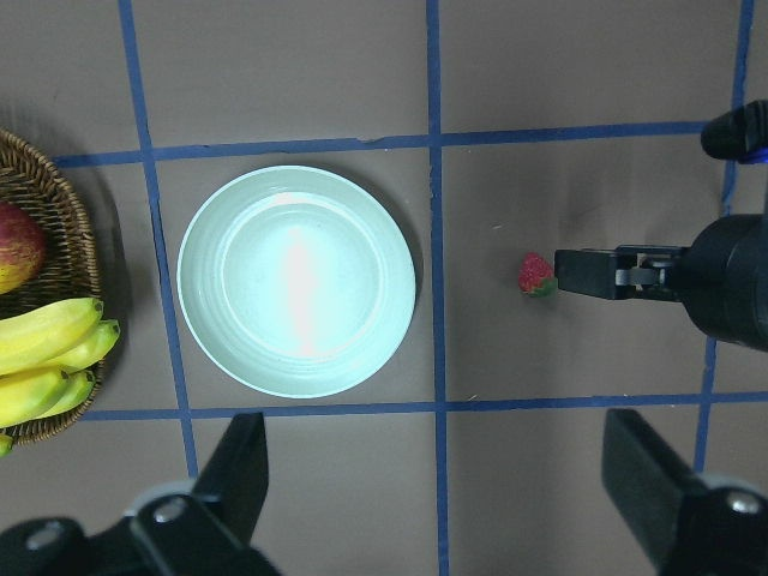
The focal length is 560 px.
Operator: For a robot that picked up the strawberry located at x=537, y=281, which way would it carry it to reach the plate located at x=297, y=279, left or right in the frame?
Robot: left
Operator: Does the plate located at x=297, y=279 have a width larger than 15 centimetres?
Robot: yes
